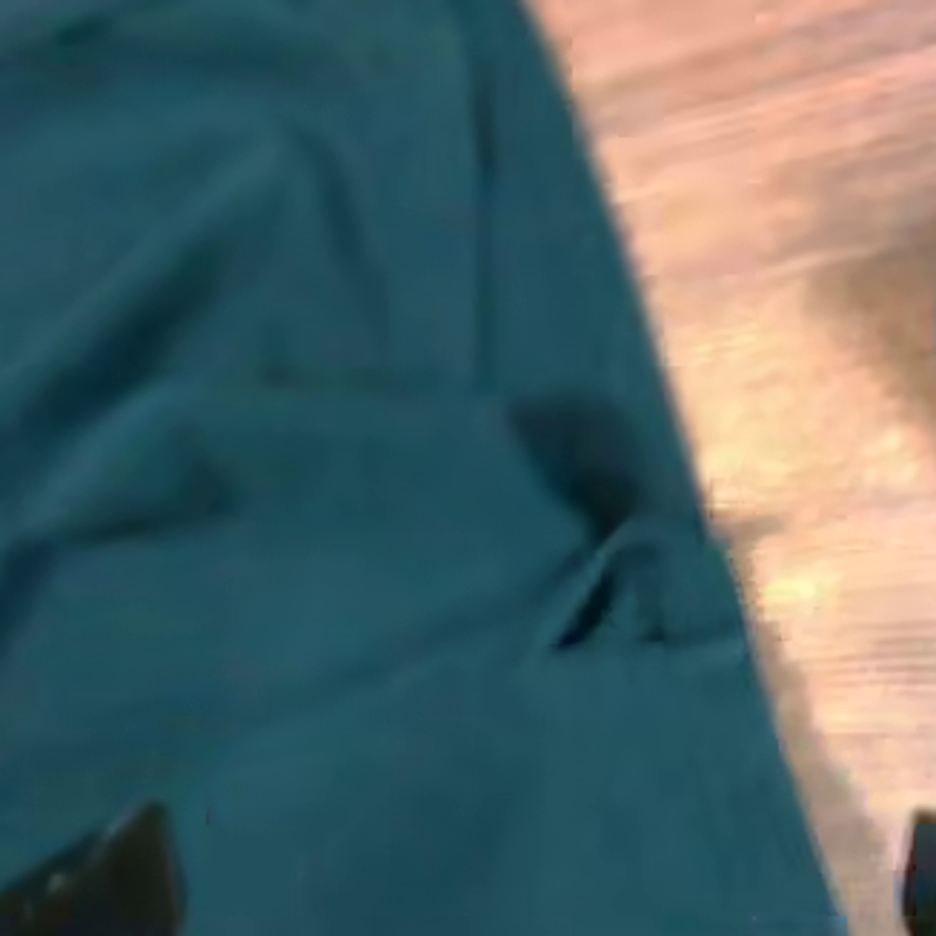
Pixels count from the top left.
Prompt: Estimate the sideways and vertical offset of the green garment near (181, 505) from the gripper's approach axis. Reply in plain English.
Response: The alignment correction needed for the green garment near (181, 505) in the tool frame is 0.099 meters to the left and 0.026 meters down.

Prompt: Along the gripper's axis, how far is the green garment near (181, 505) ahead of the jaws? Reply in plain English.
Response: Only counting the approach direction, the green garment near (181, 505) is forward of the fingertip plane by 0.145 meters.

